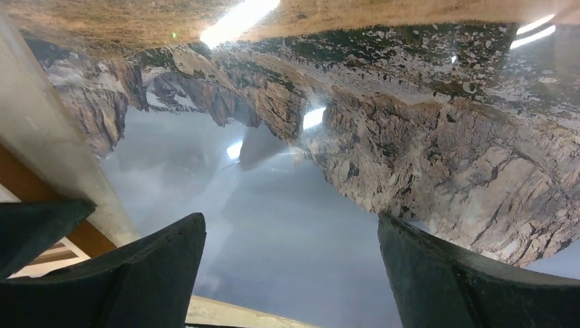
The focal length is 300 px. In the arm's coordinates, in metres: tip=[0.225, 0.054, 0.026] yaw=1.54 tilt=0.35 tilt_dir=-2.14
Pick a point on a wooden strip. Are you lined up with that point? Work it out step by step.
Wooden strip: at (20, 181)
Spot straight below the gripper: (300, 200)
Offset right in the picture ≈ -0.221 m
Offset up in the picture ≈ -0.034 m, after correcting for the viewing angle (in raw pixels, the point is above the landing spot)
Picture right, in the arm's axes = (cos(yaw), sin(yaw)) = (cos(1.54), sin(1.54)) = (0.031, 1.000)
Picture up, in the arm's axes = (-sin(yaw), cos(yaw)) = (-1.000, 0.031)
Move = offset right × picture right + offset up × picture up = -0.221 × (0.031, 1.000) + (-0.034) × (-1.000, 0.031) = (0.027, -0.222) m
Goal = tip + move = (0.225, 0.054) + (0.027, -0.222) = (0.252, -0.168) m
Length of the move = √(0.027² + (-0.222)²) = 0.224 m
Lined up (within 0.02 m)? 0.224 ≥ 0.02, so no
